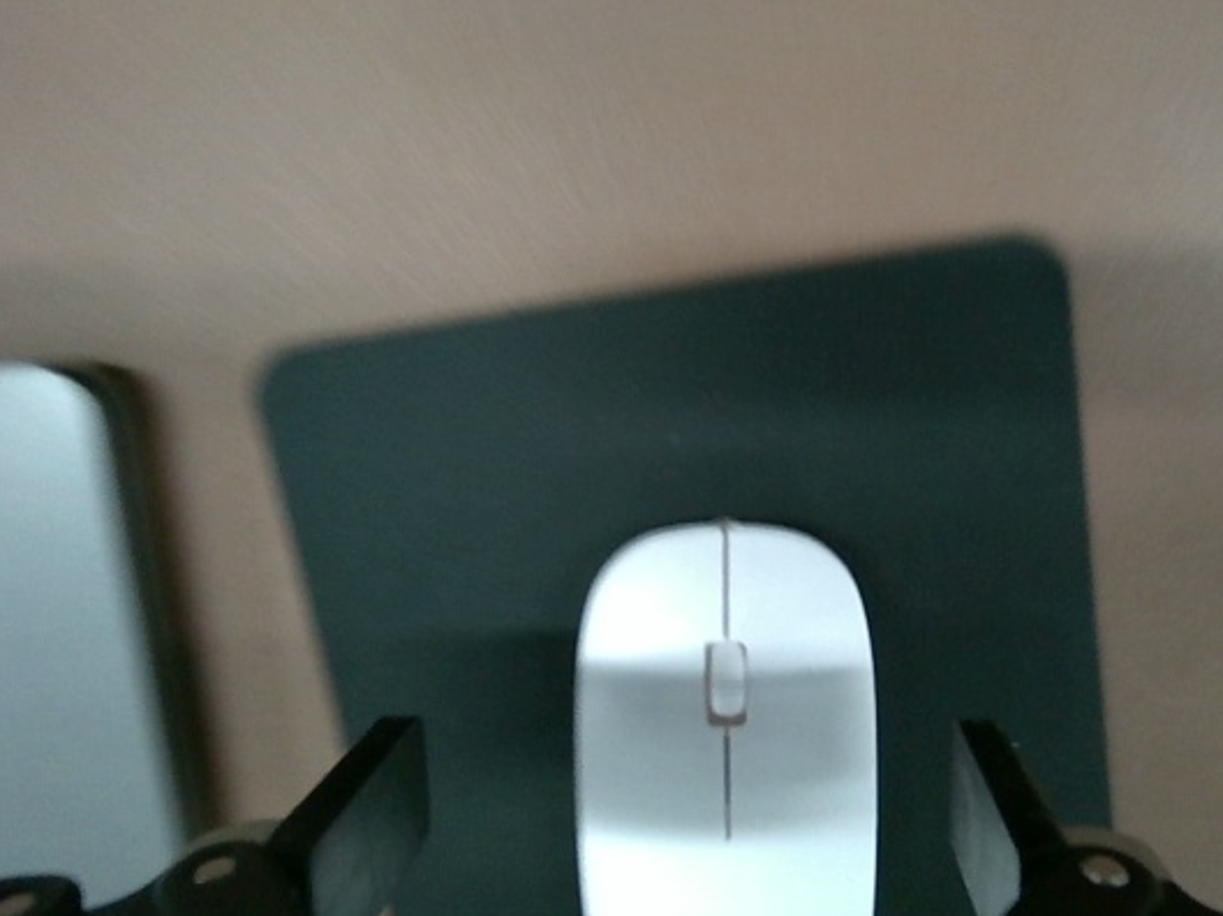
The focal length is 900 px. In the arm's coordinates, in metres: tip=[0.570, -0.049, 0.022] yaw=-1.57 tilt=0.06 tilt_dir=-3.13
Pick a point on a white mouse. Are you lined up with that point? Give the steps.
White mouse: at (724, 722)
Spot straight below the gripper: (690, 754)
Offset right in the picture ≈ 0.006 m
Offset up in the picture ≈ 0.006 m
Picture right, in the arm's axes = (cos(yaw), sin(yaw)) = (cos(-1.57), sin(-1.57)) = (0.001, -1.000)
Picture up, in the arm's axes = (-sin(yaw), cos(yaw)) = (1.000, 0.001)
Move = offset right × picture right + offset up × picture up = 0.006 × (0.001, -1.000) + 0.006 × (1.000, 0.001) = (0.006, -0.006) m
Goal = tip + move = (0.570, -0.049) + (0.006, -0.006) = (0.576, -0.055) m
Distance to move = √(0.006² + (-0.006)²) = 0.008 m
Lined up (within 0.02 m)? 0.008 < 0.02, so yes
